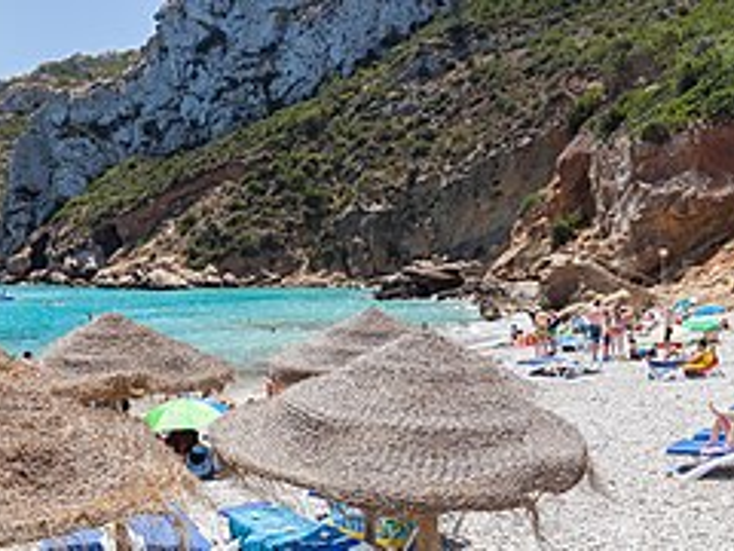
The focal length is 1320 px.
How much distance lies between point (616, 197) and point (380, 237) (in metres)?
26.9

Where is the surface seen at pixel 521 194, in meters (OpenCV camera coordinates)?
(7.57, -4.12, 70.00)

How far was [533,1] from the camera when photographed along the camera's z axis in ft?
274

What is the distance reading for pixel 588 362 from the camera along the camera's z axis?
26.8m

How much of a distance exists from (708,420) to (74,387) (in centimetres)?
843

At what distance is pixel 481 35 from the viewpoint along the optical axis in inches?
3212

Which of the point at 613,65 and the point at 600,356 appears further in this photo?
the point at 613,65

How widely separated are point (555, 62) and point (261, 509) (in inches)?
2557

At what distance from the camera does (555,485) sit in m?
6.87

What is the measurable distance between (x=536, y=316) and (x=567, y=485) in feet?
112

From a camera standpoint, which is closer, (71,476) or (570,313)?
(71,476)

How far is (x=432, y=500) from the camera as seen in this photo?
6508 mm

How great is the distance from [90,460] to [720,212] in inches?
1796

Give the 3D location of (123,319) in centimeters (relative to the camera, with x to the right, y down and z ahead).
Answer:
(-247, 46, 1330)

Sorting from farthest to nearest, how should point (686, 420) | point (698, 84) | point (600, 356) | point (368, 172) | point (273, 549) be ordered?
point (368, 172) → point (698, 84) → point (600, 356) → point (686, 420) → point (273, 549)

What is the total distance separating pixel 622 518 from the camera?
10.8 m

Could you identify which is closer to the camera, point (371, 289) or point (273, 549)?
point (273, 549)

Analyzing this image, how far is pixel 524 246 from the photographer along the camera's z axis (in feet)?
200

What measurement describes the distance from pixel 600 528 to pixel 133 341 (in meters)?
4.99

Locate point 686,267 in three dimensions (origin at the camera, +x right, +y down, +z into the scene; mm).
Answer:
(10796, -263, 48996)

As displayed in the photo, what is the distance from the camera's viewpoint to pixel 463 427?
22.6 feet

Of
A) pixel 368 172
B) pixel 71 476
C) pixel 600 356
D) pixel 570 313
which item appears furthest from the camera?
pixel 368 172

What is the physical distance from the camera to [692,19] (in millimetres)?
70697
